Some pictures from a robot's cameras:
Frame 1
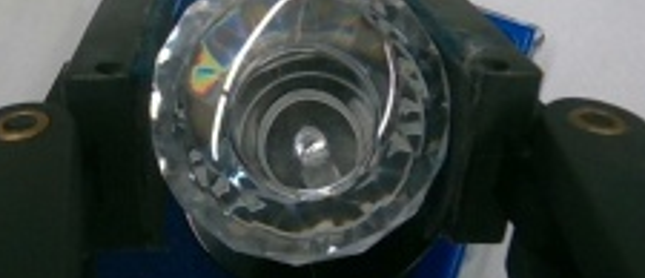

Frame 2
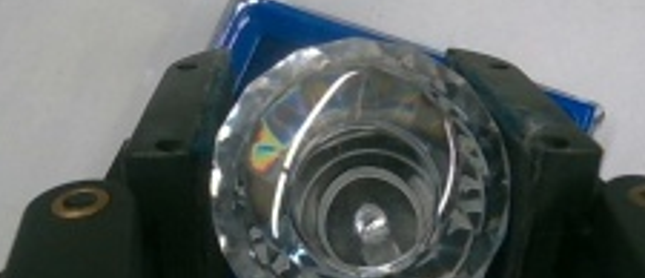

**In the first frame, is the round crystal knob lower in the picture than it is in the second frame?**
no

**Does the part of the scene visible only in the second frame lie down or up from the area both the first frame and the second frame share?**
up

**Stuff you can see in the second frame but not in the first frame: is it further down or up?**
up

